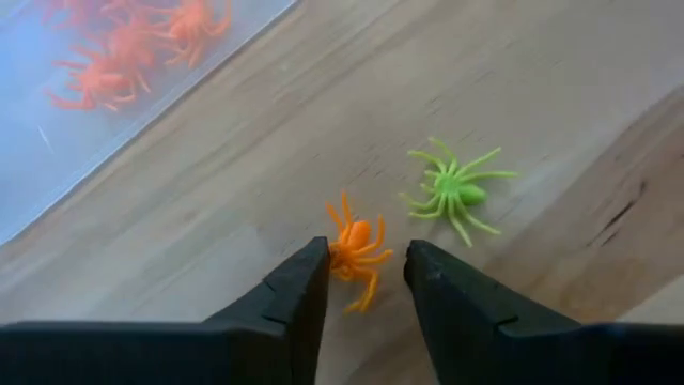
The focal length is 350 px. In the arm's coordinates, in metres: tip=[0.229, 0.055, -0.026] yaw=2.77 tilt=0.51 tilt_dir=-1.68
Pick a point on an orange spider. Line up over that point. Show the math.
Orange spider: at (358, 246)
Where the gripper would land: (376, 256)
Offset right in the picture ≈ -0.005 m
Offset up in the picture ≈ 0.002 m
Picture right, in the arm's axes = (cos(yaw), sin(yaw)) = (cos(2.77), sin(2.77)) = (-0.932, 0.363)
Picture up, in the arm's axes = (-sin(yaw), cos(yaw)) = (-0.363, -0.932)
Move = offset right × picture right + offset up × picture up = -0.005 × (-0.932, 0.363) + 0.002 × (-0.363, -0.932) = (0.004, -0.004) m
Goal = tip + move = (0.229, 0.055) + (0.004, -0.004) = (0.233, 0.051) m
Distance to move = √(0.004² + (-0.004)²) = 0.006 m
Lined up to begin with (within 0.02 m)? 0.006 < 0.02, so yes
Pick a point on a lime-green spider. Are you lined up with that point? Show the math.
Lime-green spider: at (454, 193)
Where the gripper would land: (376, 256)
Offset right in the picture ≈ 0.025 m
Offset up in the picture ≈ 0.019 m
Picture right, in the arm's axes = (cos(yaw), sin(yaw)) = (cos(2.77), sin(2.77)) = (-0.932, 0.363)
Picture up, in the arm's axes = (-sin(yaw), cos(yaw)) = (-0.363, -0.932)
Move = offset right × picture right + offset up × picture up = 0.025 × (-0.932, 0.363) + 0.019 × (-0.363, -0.932) = (-0.030, -0.009) m
Goal = tip + move = (0.229, 0.055) + (-0.030, -0.009) = (0.199, 0.046) m
Distance to move = √((-0.030)² + (-0.009)²) = 0.031 m
Lined up (within 0.02 m)? 0.031 ≥ 0.02, so no
